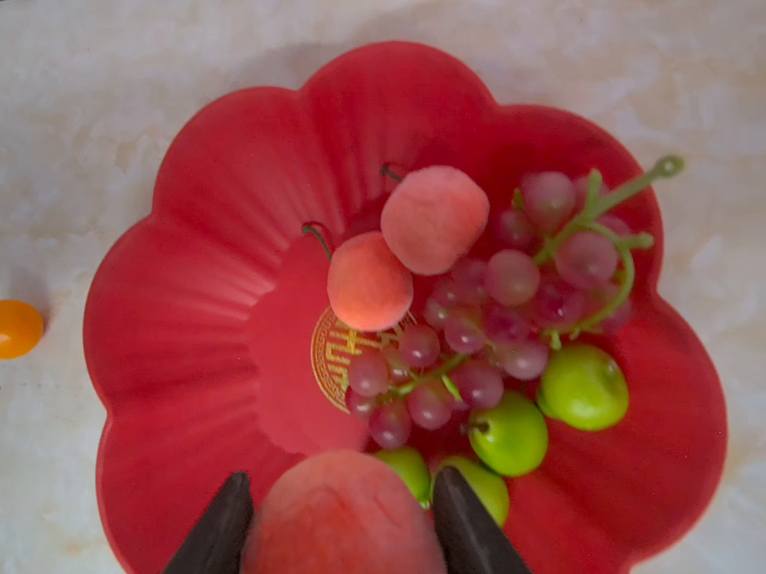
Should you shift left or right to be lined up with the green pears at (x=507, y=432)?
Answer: right
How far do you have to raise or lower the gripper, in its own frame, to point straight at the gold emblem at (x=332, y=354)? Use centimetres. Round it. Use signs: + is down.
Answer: 5
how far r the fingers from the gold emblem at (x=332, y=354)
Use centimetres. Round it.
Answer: 12
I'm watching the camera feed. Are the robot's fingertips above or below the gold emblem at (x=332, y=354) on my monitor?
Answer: Below
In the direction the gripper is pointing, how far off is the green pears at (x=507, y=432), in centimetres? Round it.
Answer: 5
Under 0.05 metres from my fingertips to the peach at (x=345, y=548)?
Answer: Yes
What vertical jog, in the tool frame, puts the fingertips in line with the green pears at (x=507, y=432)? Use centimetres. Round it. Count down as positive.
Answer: 4
